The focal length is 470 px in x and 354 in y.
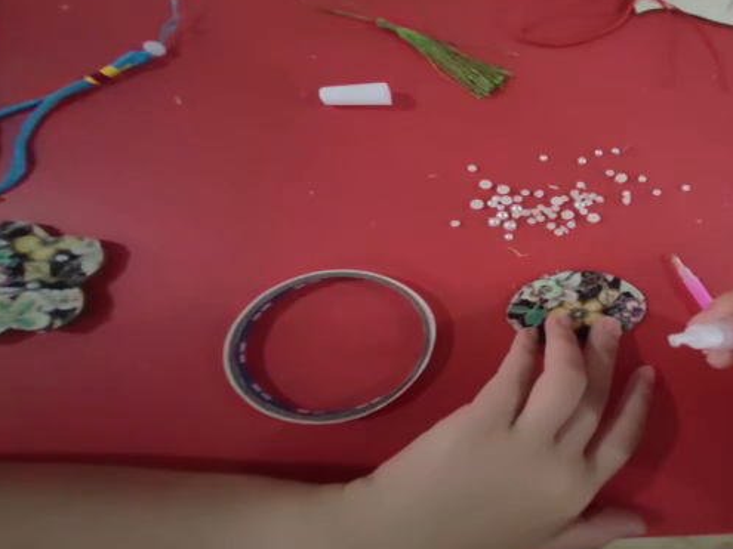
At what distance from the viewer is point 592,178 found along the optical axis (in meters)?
0.216

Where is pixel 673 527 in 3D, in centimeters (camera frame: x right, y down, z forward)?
(13.8, 16.1, 19.8)

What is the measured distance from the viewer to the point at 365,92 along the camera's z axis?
239 mm

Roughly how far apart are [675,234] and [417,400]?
0.542ft

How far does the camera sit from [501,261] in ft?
0.732

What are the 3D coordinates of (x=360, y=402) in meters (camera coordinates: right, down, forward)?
(0.000, 0.075, 0.232)

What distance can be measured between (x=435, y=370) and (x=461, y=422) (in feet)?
0.179

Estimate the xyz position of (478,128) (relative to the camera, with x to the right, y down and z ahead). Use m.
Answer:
(0.053, -0.099, 0.231)

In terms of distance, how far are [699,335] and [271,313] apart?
0.183m

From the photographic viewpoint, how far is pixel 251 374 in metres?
0.245

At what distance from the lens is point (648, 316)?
7.98 inches

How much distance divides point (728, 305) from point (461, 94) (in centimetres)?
19.0

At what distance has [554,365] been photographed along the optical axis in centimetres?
17.9

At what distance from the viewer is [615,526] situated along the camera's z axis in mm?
184

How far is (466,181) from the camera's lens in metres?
0.229

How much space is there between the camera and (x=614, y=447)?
174 mm
